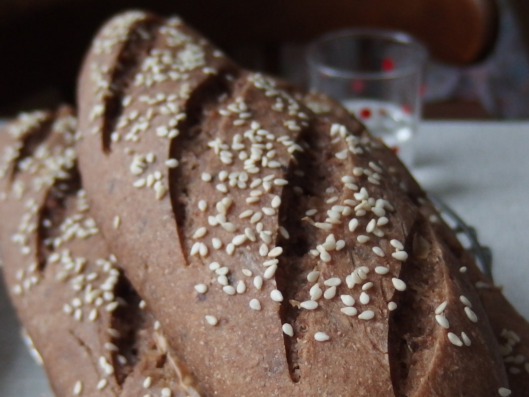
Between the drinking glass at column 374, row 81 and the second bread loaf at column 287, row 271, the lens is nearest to the second bread loaf.
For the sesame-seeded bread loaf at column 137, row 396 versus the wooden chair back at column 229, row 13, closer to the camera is the sesame-seeded bread loaf.
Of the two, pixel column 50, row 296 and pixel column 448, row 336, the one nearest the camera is pixel column 448, row 336.
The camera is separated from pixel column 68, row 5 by 26.1 inches.
